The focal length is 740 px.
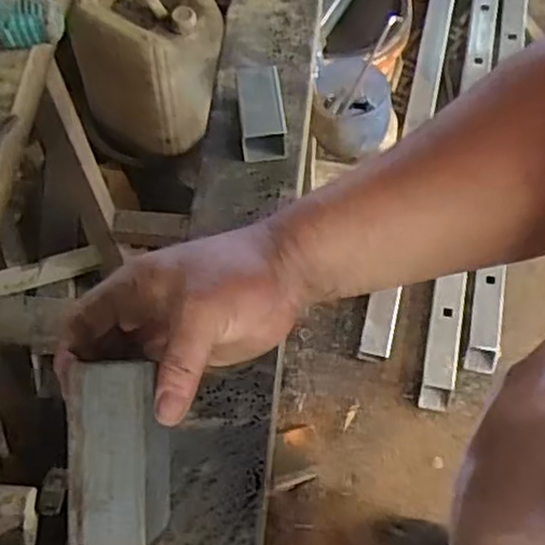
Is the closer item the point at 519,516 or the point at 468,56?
the point at 519,516

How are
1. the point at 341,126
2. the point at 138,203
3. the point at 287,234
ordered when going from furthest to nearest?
1. the point at 138,203
2. the point at 341,126
3. the point at 287,234

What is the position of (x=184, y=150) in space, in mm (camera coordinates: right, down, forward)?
(-190, -261, 1586)

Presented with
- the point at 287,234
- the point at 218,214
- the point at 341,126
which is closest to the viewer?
the point at 287,234

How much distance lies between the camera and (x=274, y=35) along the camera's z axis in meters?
0.766

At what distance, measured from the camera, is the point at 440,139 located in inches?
16.55

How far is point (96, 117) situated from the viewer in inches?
57.90

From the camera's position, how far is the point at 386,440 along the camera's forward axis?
1396mm

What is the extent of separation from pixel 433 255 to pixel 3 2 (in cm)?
52.5

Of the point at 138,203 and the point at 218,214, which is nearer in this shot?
the point at 218,214

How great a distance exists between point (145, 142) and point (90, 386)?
121.2cm

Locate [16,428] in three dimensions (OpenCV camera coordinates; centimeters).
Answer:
(-50.2, 30.7, 142.8)

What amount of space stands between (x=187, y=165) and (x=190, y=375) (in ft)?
4.116

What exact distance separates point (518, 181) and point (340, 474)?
103.5cm

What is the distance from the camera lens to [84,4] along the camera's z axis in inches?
55.11

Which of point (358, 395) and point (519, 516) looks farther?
point (358, 395)

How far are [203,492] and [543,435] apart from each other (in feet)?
0.982

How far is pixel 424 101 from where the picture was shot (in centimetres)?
173.3

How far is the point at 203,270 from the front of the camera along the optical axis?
408 mm

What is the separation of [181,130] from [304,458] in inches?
28.13

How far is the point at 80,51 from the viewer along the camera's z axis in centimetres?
133.0

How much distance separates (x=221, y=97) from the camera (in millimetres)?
730

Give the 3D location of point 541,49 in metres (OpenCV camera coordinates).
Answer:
(0.152, -0.127, 0.427)
